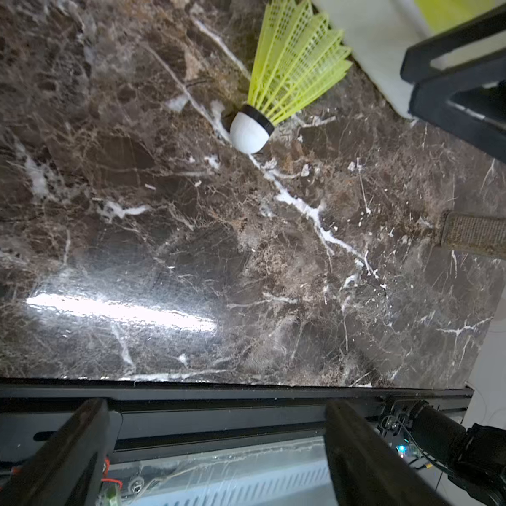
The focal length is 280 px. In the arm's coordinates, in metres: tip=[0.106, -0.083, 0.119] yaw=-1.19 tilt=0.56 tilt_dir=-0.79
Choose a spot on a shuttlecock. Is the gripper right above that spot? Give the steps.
Shuttlecock: pixel (301, 64)
Where the gripper would land: (129, 292)
Error right in the image ≈ 0.110 m
Error up in the image ≈ 0.135 m
Image right, in the arm's axes = (cos(yaw), sin(yaw)) = (cos(-1.19), sin(-1.19)) = (0.372, -0.928)
Image up, in the arm's axes = (-sin(yaw), cos(yaw)) = (0.928, 0.372)
Move = error right × image right + error up × image up = 0.110 × (0.372, -0.928) + 0.135 × (0.928, 0.372) = (0.166, -0.052) m
Target = tip + move = (0.106, -0.083) + (0.166, -0.052) = (0.272, -0.135) m
Distance to move = √(0.166² + (-0.052)²) = 0.174 m
Lined up (within 0.02 m)? 0.174 ≥ 0.02, so no
